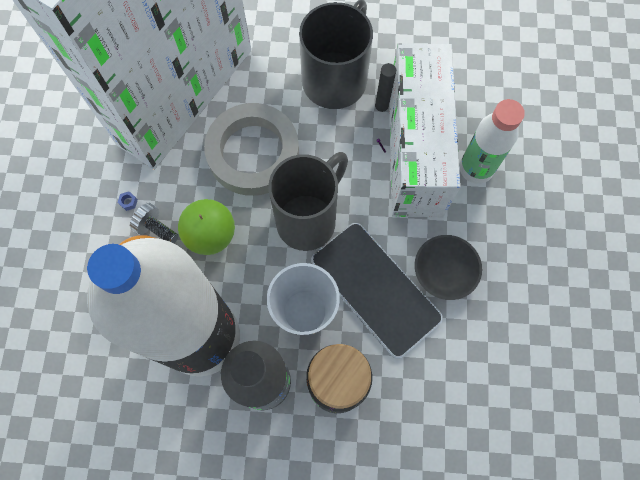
Would a ruler show the bowl at (448,267) as wider than 4 cm? Return JSON. -> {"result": true}
Does a 20 cm opening suffice to grasp the cup at (303,298) across its width? Return JSON. -> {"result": true}
